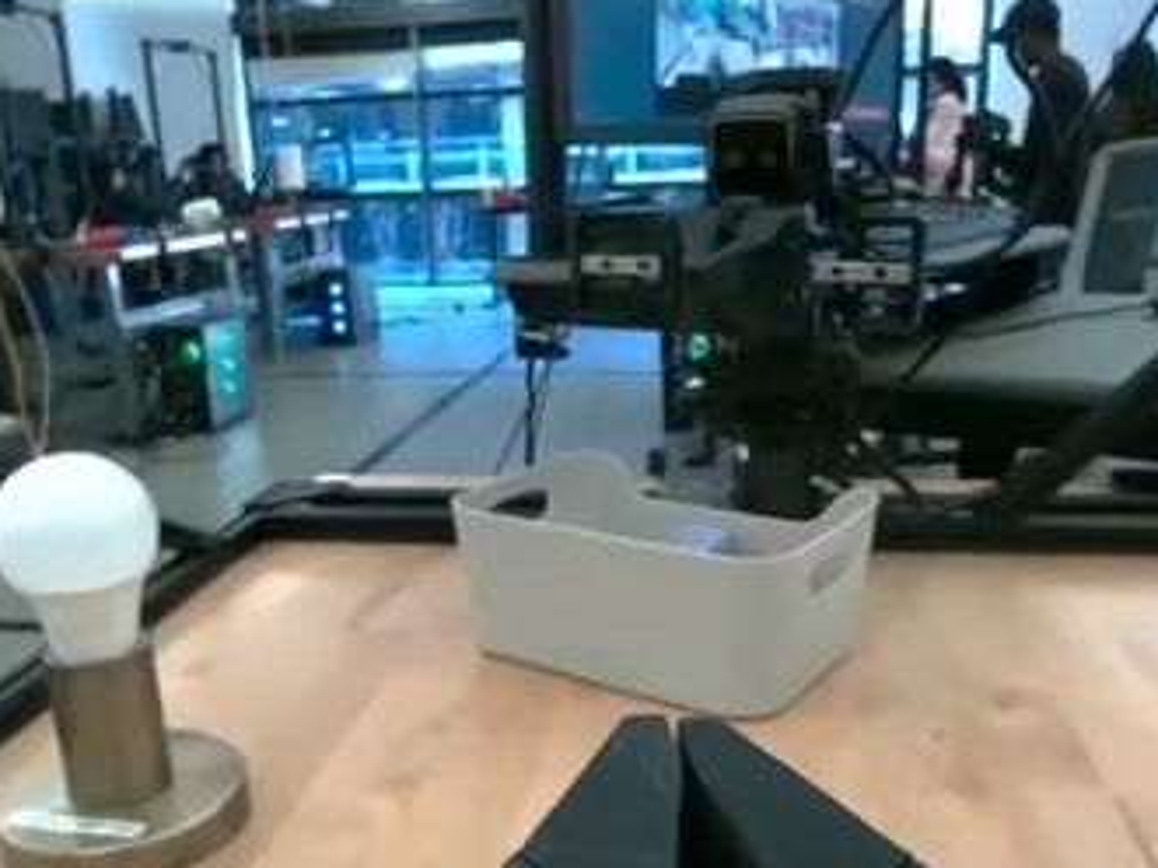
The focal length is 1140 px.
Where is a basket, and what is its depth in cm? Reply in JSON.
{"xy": [687, 603], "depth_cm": 52.0}
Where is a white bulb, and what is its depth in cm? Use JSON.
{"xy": [75, 509], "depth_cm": 40.7}
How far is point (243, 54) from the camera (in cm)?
526.8
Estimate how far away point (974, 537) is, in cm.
76.1
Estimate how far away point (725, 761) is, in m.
0.094
